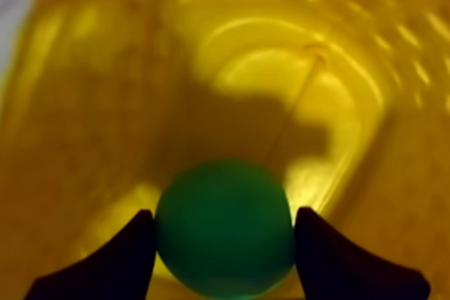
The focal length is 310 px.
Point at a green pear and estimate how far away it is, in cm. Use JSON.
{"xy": [222, 228], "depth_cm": 11.4}
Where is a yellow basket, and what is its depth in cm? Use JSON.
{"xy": [400, 144], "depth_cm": 15.5}
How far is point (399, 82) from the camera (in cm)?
15.2
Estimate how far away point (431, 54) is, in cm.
11.7
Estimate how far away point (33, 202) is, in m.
0.112
